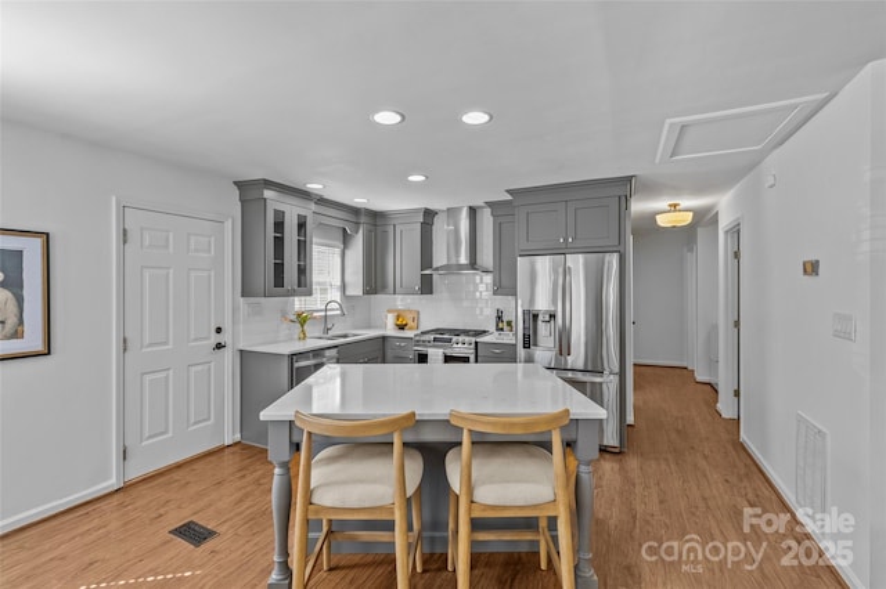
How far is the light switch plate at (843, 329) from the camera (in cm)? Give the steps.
Opposite edges: (843, 313), (843, 339)
Real span ≈ 13.1 cm
Span in pixels = 339 - 313 = 26 px
Focal length ≈ 440 px
Depth = focal length · real span / span in pixels = 440 · 13.1 / 26 = 221.7 cm
